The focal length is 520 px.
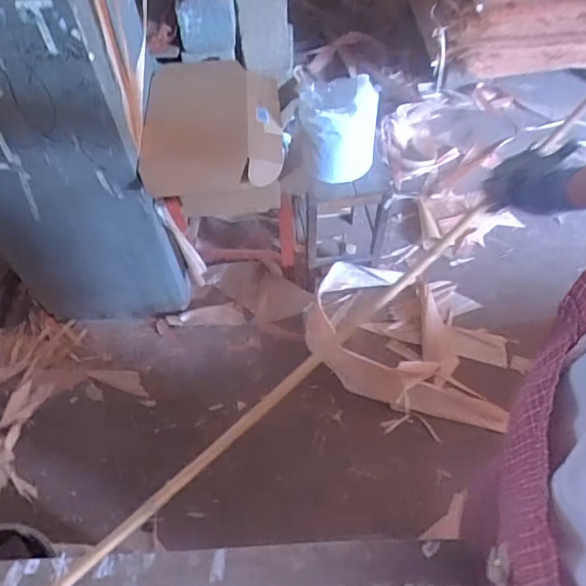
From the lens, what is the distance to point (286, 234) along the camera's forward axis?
182.2 cm

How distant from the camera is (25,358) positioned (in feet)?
5.141

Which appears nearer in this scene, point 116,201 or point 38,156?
point 38,156

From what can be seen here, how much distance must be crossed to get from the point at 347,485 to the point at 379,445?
140 millimetres

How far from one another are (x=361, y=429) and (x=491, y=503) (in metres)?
0.638

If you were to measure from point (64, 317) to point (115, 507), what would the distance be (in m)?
0.601

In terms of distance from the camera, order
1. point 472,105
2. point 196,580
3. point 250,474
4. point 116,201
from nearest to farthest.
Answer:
point 196,580 < point 116,201 < point 250,474 < point 472,105

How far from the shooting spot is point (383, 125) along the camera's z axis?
7.147 ft

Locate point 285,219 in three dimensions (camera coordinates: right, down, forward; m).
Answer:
(-0.025, -0.251, 1.768)

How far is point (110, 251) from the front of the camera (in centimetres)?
140.5

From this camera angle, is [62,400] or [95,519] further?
[62,400]

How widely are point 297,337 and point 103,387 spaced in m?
0.595

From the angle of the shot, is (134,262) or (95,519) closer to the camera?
(95,519)

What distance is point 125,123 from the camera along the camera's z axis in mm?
1080

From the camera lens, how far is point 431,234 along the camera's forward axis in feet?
6.190

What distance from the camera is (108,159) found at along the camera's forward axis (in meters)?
1.128

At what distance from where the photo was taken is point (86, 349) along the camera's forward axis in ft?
5.218

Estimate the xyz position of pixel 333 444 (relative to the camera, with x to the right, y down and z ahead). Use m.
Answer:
(0.108, 0.410, 1.410)

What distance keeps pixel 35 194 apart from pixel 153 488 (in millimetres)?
773

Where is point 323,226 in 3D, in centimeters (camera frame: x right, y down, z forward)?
(10.8, -23.7, 185.2)

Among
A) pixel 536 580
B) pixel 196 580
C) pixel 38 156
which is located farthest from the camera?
pixel 38 156

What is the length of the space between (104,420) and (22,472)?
9.16 inches

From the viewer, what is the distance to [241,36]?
2.280 m
